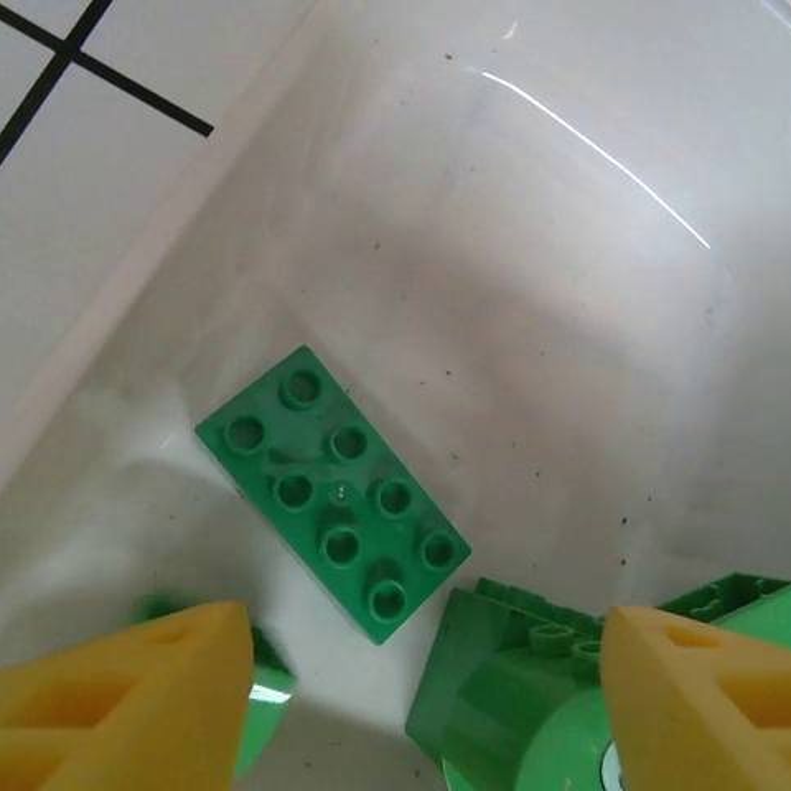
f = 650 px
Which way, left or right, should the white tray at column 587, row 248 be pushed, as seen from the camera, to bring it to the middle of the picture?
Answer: left
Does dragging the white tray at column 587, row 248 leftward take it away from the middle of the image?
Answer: no
